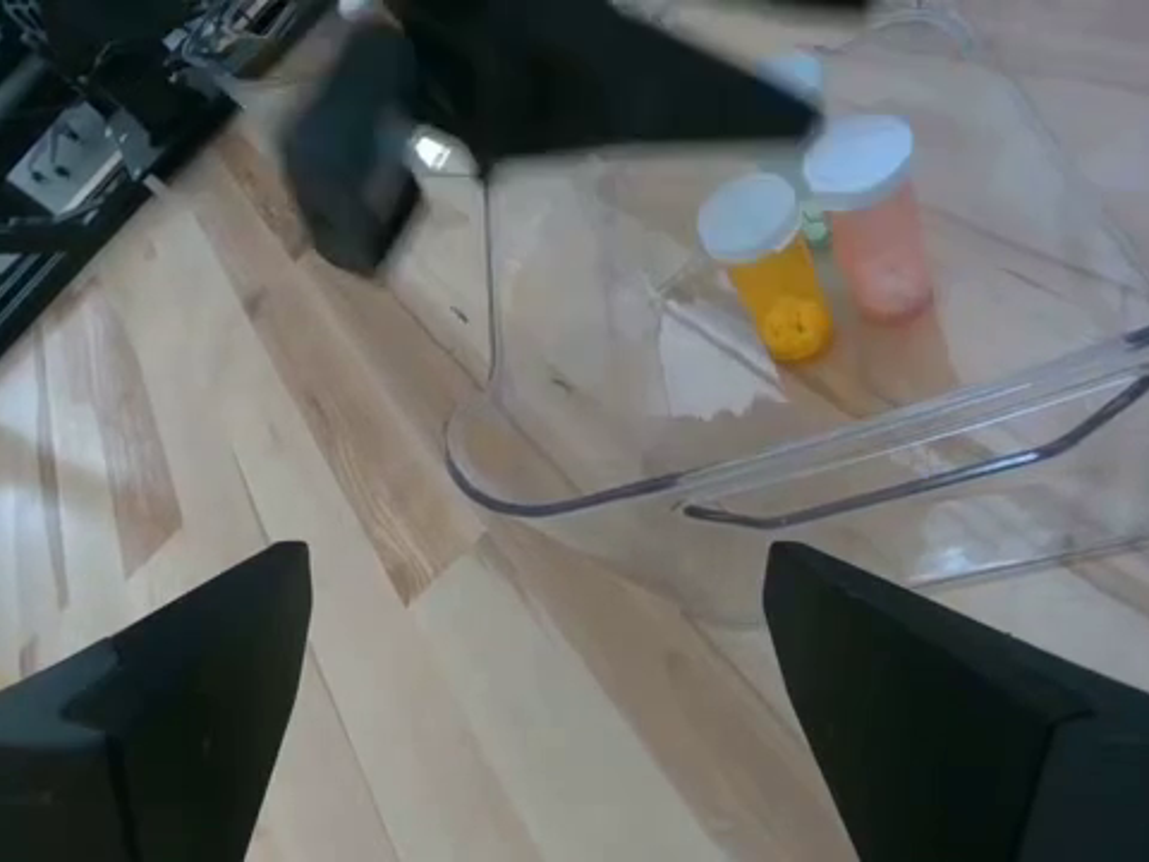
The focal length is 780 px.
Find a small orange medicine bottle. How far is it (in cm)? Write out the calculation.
Location: (750, 214)
Opposite edges: (732, 280), (810, 258)
Span in the image = √((810 − 732)² + (280 − 258)²) = 81 px
Physical span ≈ 2.3 cm
Depth = focal length × physical span / span in the image = 780 × 2.3 / 81 = 22.1 cm
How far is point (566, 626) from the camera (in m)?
0.257
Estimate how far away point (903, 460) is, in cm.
22.2
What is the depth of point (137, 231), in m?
0.674
